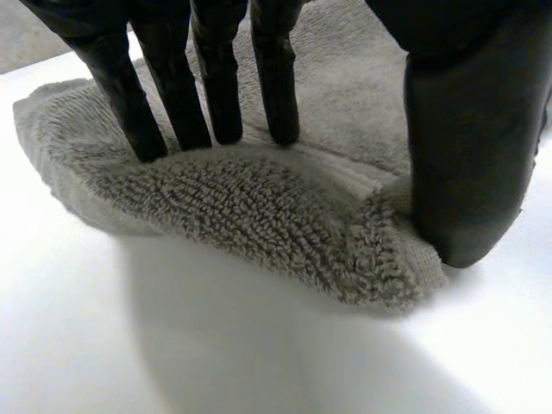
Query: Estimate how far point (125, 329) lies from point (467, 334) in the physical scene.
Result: 19.0 centimetres.
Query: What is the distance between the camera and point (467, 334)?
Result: 18.0 centimetres.
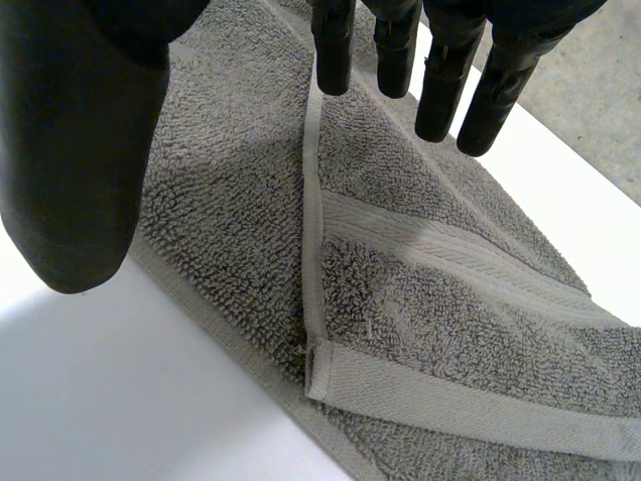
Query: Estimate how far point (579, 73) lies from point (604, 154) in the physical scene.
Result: 12.7 centimetres.
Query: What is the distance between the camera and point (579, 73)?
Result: 57.0 centimetres.
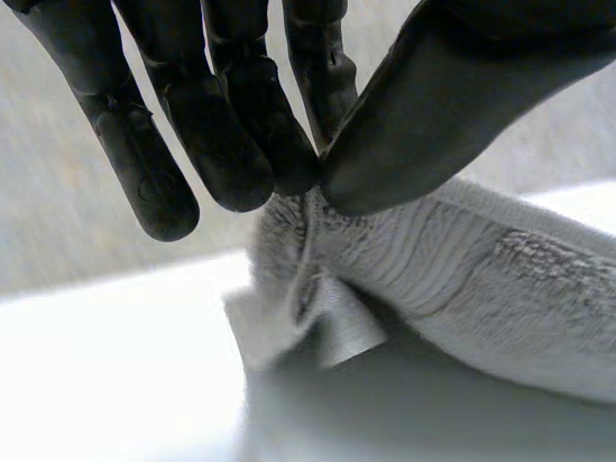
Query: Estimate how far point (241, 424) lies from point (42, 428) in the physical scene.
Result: 13.9 centimetres.
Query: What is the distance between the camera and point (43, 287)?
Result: 55.9 centimetres.
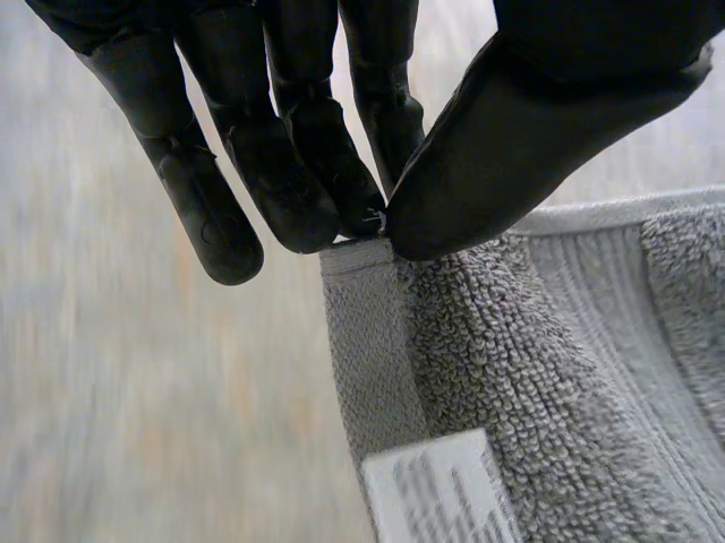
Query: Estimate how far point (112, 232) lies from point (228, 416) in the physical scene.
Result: 24.5 centimetres.
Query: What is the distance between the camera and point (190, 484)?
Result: 41.8 centimetres.
